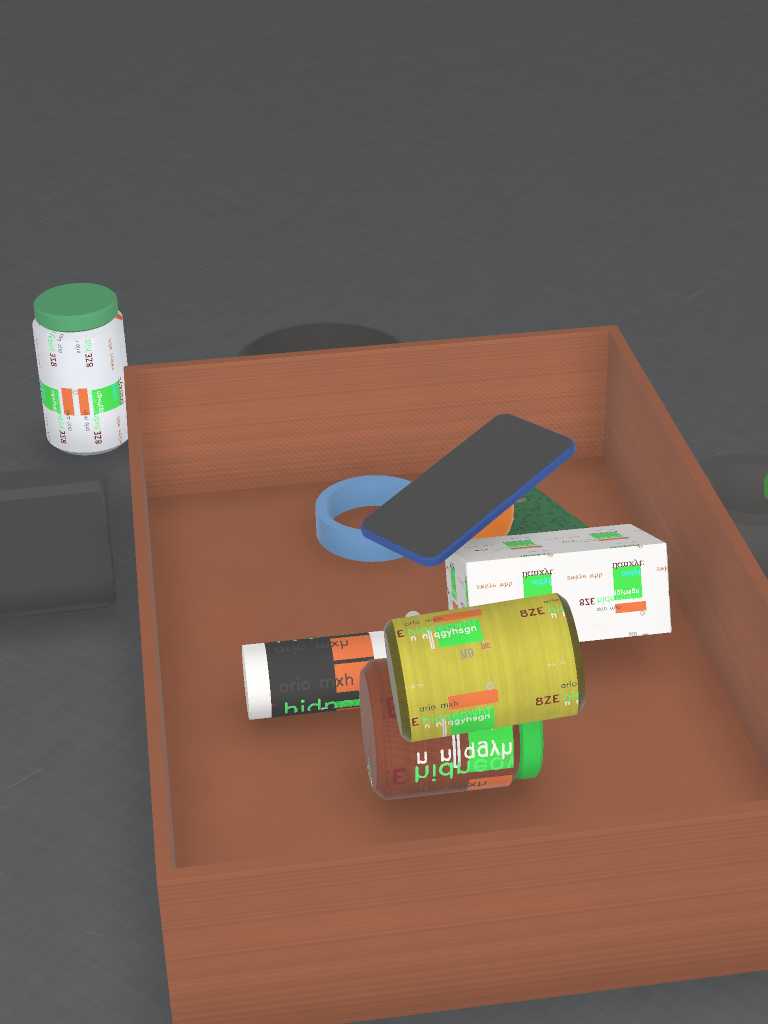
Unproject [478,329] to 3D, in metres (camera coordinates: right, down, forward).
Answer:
(0.091, -0.176, 1.794)

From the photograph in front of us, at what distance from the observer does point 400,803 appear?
3.921ft

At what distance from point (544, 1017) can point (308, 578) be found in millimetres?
469

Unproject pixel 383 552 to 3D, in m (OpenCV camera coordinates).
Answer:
(0.000, 0.031, 1.436)

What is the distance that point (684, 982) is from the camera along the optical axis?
1061 mm

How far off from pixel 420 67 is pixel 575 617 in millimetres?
1378

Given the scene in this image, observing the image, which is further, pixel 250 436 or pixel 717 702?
pixel 250 436

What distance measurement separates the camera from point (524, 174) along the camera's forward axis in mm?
2140

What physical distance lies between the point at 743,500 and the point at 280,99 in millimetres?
1116

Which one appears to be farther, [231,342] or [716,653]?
[231,342]

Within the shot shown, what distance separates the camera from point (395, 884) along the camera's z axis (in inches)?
39.08

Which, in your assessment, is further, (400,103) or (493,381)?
(400,103)

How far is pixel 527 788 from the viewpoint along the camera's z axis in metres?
1.21

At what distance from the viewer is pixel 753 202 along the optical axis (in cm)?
205.4

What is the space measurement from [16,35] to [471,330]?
1154mm

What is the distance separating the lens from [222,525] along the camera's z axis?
149.0cm

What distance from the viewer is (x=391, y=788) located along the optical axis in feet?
3.81
